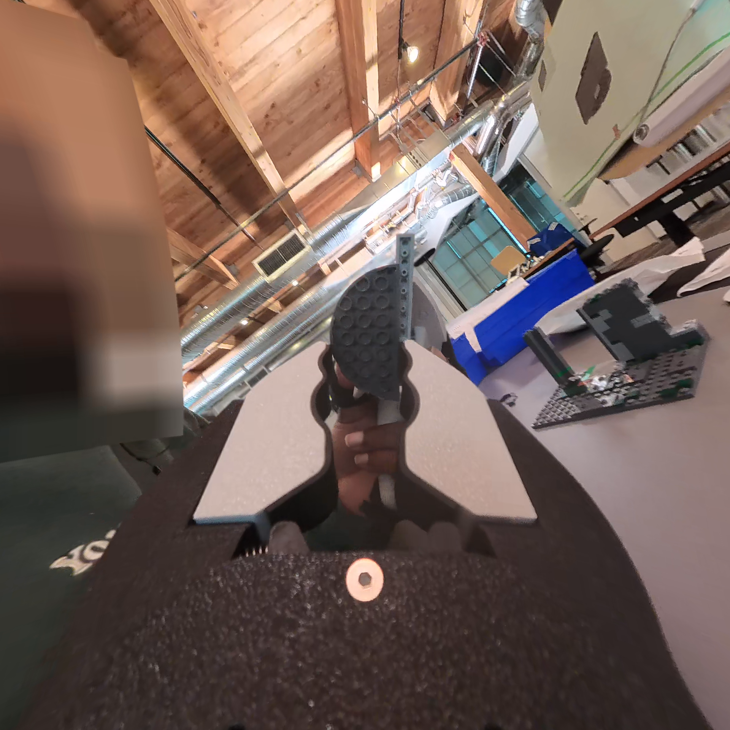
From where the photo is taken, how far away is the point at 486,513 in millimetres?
63

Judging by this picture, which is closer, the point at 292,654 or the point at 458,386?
the point at 292,654

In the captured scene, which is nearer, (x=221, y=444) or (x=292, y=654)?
(x=292, y=654)

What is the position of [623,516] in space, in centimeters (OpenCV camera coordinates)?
(14.0, 8.2, 16.6)

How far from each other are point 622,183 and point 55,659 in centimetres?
577.0

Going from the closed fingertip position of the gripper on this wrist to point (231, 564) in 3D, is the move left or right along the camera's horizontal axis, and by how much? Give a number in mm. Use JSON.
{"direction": "left", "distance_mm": 22}

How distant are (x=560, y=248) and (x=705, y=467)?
3.613 m

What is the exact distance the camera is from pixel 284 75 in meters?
2.668

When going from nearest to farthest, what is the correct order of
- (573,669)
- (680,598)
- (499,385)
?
(573,669), (680,598), (499,385)

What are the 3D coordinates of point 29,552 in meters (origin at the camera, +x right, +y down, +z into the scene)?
(-0.197, 0.110, 0.179)

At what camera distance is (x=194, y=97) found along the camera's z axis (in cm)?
237.9

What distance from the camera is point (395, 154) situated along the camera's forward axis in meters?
4.219

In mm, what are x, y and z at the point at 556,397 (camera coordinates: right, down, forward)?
(211, 36, 336)

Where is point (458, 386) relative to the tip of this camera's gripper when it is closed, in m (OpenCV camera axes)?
(0.030, 0.015, -0.045)

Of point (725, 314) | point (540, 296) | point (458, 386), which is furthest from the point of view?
point (540, 296)

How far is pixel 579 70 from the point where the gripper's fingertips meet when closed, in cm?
40.9

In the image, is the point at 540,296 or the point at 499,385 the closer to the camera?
the point at 499,385

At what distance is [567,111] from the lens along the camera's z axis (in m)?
0.347

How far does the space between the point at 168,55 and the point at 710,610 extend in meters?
3.289

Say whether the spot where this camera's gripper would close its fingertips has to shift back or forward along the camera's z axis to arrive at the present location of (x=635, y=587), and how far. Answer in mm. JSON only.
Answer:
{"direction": "back", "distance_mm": 92}

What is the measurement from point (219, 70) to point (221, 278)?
7.335ft

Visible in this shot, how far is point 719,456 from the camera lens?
16.0 centimetres

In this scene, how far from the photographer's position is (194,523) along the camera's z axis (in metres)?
0.062

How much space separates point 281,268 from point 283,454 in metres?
3.963

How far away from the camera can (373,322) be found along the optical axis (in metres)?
0.139

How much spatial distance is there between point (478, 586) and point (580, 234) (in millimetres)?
4733

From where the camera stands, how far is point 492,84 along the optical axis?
3927 millimetres
